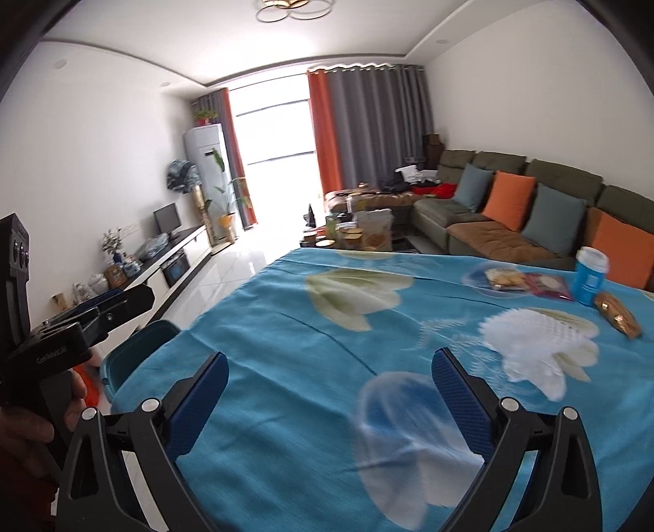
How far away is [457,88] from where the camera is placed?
2085mm

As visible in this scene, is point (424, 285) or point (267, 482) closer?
point (267, 482)

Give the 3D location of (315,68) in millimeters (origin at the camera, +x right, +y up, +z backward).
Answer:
(-193, 3123, -2641)

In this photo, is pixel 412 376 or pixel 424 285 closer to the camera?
pixel 412 376

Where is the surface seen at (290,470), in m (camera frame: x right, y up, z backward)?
(-0.028, -0.136, -0.146)

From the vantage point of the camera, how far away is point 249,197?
3.503m

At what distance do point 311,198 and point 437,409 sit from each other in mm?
4071

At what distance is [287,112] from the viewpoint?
10.450 ft

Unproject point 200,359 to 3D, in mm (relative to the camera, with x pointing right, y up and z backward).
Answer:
(-151, -89, -261)

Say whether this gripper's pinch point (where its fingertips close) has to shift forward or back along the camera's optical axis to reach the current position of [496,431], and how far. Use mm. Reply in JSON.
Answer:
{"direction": "back", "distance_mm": 74}

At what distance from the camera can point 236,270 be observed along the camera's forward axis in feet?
7.961

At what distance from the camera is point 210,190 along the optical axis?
3.006 m

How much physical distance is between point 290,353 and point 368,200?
2206mm

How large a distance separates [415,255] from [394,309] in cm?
16.1

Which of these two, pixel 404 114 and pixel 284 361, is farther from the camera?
pixel 404 114

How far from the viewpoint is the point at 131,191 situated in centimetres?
180.3

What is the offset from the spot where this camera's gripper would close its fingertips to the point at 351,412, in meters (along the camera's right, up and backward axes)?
(0.018, -0.069, -0.059)

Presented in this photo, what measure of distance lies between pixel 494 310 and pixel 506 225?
1618 mm

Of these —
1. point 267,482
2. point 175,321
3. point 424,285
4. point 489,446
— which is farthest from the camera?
point 175,321

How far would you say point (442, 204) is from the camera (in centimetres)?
197.0

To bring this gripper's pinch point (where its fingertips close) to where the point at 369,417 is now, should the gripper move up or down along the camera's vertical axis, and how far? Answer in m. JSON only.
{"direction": "down", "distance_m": 0.071}

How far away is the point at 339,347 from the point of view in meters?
0.259

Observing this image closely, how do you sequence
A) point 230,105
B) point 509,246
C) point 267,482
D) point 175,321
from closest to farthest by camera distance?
point 267,482
point 509,246
point 175,321
point 230,105

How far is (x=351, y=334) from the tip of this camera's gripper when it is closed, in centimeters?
14.7

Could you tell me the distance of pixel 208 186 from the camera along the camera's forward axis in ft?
9.751

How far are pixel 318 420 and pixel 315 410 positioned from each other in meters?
0.010

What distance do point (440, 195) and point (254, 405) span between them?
8.372 ft
